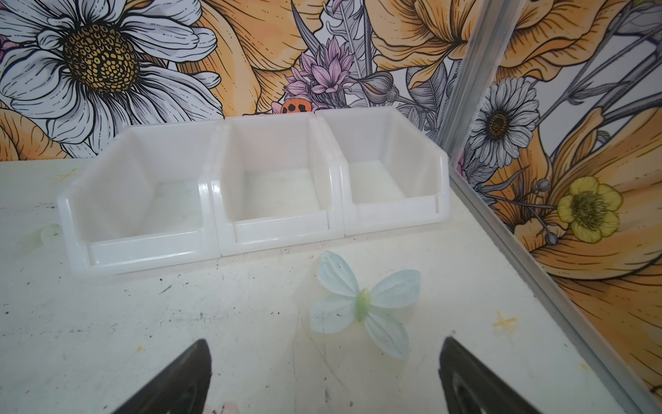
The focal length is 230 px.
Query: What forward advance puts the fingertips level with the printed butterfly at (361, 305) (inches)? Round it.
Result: 4 in.
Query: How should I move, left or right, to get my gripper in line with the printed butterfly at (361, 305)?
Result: Right.
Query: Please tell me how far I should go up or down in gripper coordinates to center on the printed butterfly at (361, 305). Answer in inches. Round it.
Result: Down 3 in.
